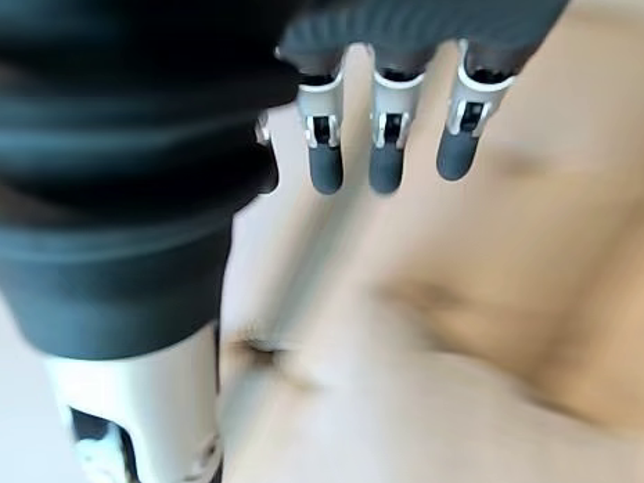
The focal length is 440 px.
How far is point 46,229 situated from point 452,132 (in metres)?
0.156

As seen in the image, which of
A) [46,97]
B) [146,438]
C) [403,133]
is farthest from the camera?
[403,133]

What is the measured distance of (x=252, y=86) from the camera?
53 mm

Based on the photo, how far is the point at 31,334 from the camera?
5.4cm

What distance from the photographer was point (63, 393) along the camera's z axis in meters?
0.059

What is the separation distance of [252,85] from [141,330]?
3.3 cm

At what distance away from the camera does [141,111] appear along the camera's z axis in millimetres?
43

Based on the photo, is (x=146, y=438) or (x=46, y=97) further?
(x=146, y=438)

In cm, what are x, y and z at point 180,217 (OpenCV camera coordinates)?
(-1.7, -0.3, 5.1)

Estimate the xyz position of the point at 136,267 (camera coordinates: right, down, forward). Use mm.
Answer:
(-22, 3, 51)

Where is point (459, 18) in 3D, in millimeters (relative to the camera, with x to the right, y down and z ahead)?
(21, -35, 72)

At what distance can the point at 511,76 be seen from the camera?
0.131m

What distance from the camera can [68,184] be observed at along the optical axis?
1.77 inches

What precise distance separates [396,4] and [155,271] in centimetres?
5.2

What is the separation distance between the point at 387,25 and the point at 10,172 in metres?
0.059

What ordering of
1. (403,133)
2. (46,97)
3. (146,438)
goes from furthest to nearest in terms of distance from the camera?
1. (403,133)
2. (146,438)
3. (46,97)

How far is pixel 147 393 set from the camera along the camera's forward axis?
61 mm

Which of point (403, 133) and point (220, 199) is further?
point (403, 133)

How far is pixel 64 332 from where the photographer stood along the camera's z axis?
2.07 inches

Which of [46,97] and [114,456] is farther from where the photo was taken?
[114,456]

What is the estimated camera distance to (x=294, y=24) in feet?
0.215
